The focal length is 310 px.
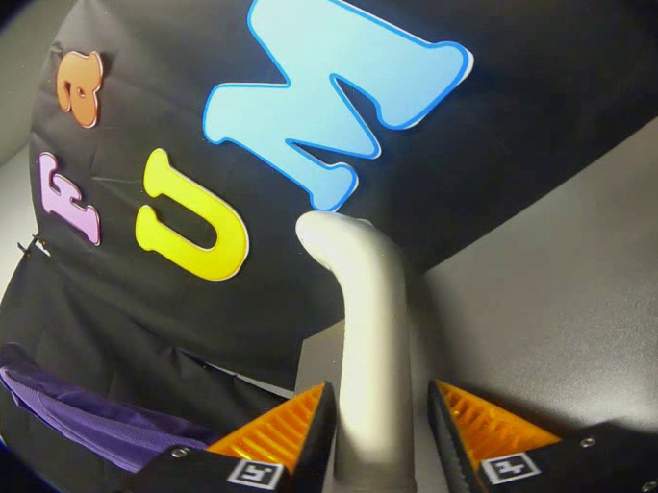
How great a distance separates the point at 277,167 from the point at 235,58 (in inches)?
8.27

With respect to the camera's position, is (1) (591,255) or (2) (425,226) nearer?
(1) (591,255)

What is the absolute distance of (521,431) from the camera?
74 millimetres

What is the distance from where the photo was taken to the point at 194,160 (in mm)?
507

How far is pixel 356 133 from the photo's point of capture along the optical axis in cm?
39.4

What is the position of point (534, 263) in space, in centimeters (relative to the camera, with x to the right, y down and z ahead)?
(11.3, 1.1, 14.9)

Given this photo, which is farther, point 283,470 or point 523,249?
point 523,249

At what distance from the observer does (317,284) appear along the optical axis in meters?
0.612

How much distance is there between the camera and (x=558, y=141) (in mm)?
309

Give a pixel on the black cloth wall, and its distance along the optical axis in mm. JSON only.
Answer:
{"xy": [520, 105], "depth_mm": 301}

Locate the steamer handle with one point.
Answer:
(373, 355)

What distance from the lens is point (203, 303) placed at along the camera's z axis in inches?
30.47

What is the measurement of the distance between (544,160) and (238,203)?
490 mm

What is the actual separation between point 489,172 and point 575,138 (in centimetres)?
13.9

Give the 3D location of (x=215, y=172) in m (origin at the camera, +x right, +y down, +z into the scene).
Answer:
(-0.201, -0.146, 0.511)

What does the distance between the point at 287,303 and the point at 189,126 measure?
45.5 cm

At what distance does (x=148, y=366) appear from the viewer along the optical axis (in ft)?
3.032

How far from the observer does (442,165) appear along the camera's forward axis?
1.279 feet

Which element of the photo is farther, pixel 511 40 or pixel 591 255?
pixel 511 40
